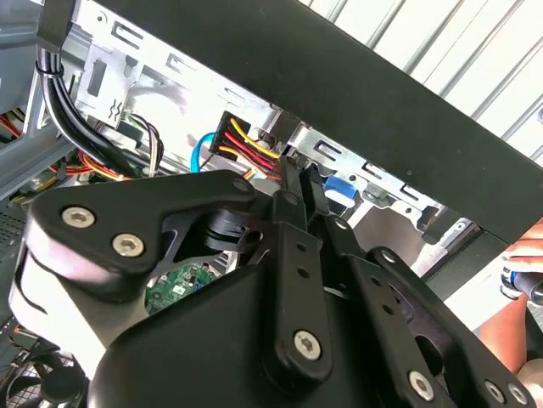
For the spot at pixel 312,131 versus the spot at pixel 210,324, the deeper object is the spot at pixel 312,131.
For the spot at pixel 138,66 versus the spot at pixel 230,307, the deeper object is the spot at pixel 138,66.
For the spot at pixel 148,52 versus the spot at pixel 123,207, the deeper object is the spot at pixel 148,52.
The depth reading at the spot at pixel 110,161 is 23.4 centimetres.
